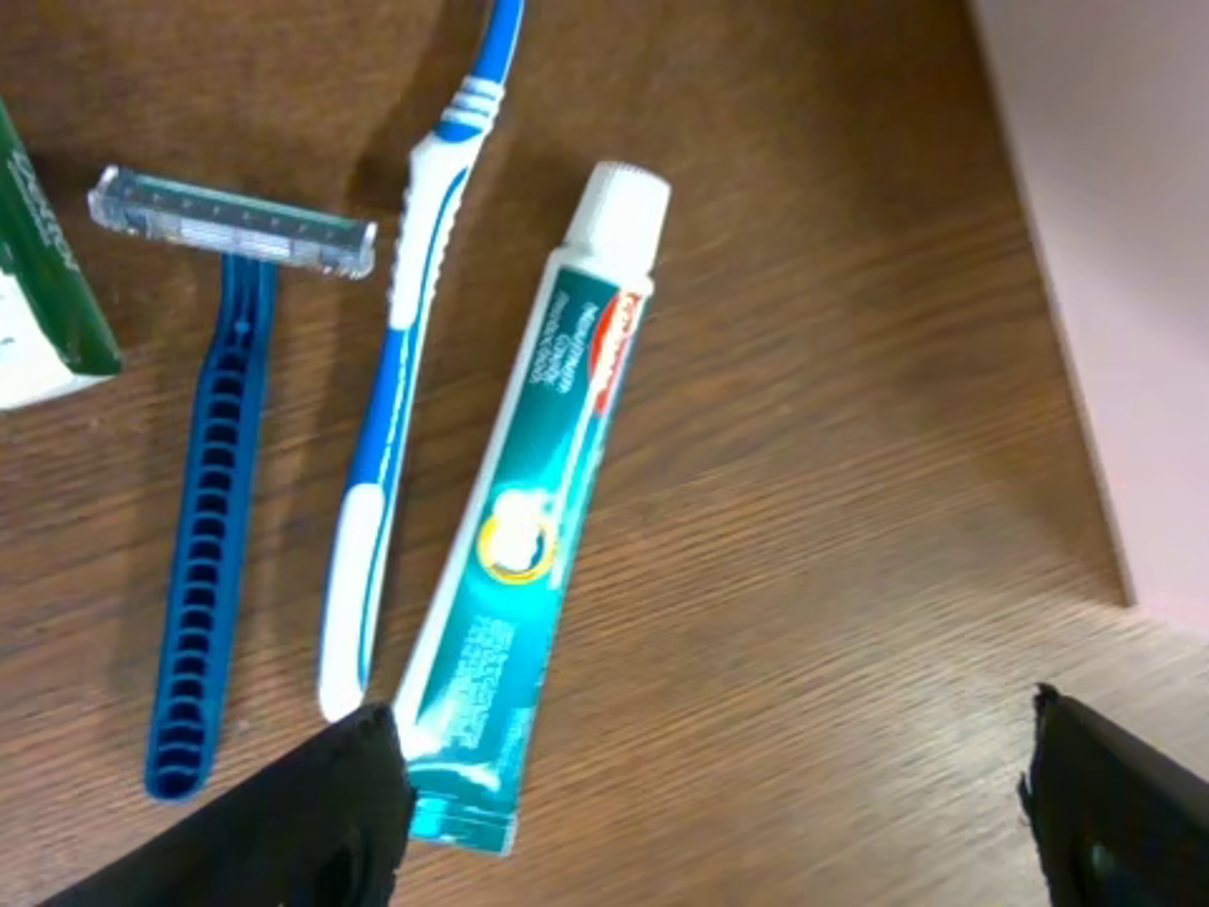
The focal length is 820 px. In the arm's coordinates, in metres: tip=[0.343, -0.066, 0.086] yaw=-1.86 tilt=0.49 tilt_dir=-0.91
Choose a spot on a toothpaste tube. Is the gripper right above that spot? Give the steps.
Toothpaste tube: at (474, 676)
Where the gripper would land: (595, 576)
Error right in the picture ≈ -0.027 m
Error up in the picture ≈ -0.015 m
Picture right, in the arm's axes = (cos(yaw), sin(yaw)) = (cos(-1.86), sin(-1.86)) = (-0.285, -0.958)
Picture up, in the arm's axes = (-sin(yaw), cos(yaw)) = (0.958, -0.285)
Move = error right × picture right + error up × picture up = -0.027 × (-0.285, -0.958) + (-0.015) × (0.958, -0.285) = (-0.007, 0.030) m
Target = tip + move = (0.343, -0.066) + (-0.007, 0.030) = (0.336, -0.036) m
Distance to move = √((-0.007)² + 0.030²) = 0.031 m
Lined up (within 0.02 m)? 0.031 ≥ 0.02, so no
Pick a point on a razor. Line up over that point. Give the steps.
Razor: at (265, 235)
Where the gripper would land: (595, 576)
Error right in the picture ≈ -0.061 m
Error up in the picture ≈ 0.068 m
Picture right, in the arm's axes = (cos(yaw), sin(yaw)) = (cos(-1.86), sin(-1.86)) = (-0.285, -0.958)
Picture up, in the arm's axes = (-sin(yaw), cos(yaw)) = (0.958, -0.285)
Move = error right × picture right + error up × picture up = -0.061 × (-0.285, -0.958) + 0.068 × (0.958, -0.285) = (0.083, 0.039) m
Target = tip + move = (0.343, -0.066) + (0.083, 0.039) = (0.426, -0.027) m
Distance to move = √(0.083² + 0.039²) = 0.092 m
Lined up already (within 0.02 m)? 0.092 ≥ 0.02, so no
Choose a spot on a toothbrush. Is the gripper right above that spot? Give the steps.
Toothbrush: at (447, 152)
Where the gripper would land: (595, 576)
Error right in the picture ≈ -0.031 m
Error up in the picture ≈ 0.088 m
Picture right, in the arm's axes = (cos(yaw), sin(yaw)) = (cos(-1.86), sin(-1.86)) = (-0.285, -0.958)
Picture up, in the arm's axes = (-sin(yaw), cos(yaw)) = (0.958, -0.285)
Move = error right × picture right + error up × picture up = -0.031 × (-0.285, -0.958) + 0.088 × (0.958, -0.285) = (0.093, 0.005) m
Target = tip + move = (0.343, -0.066) + (0.093, 0.005) = (0.436, -0.061) m
Distance to move = √(0.093² + 0.005²) = 0.093 m
Lined up (within 0.02 m)? 0.093 ≥ 0.02, so no
